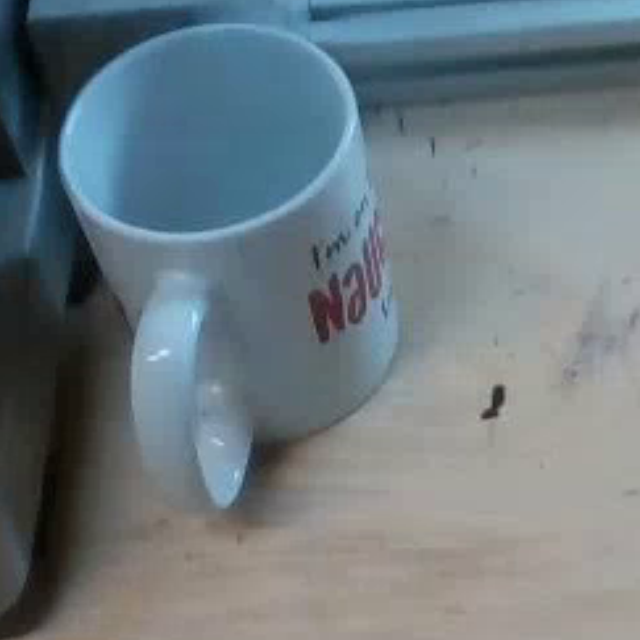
Width-wise, the white mug comes in at 7.5 cm.
The length of the white mug is about 12.2 cm.
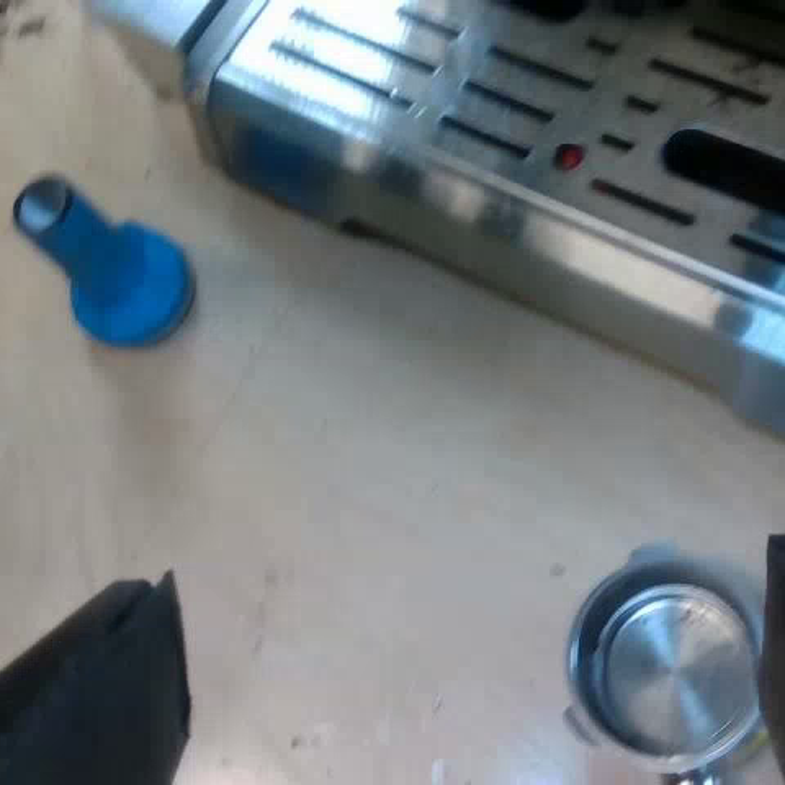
The length of the blue tamper is about 7.4 cm.
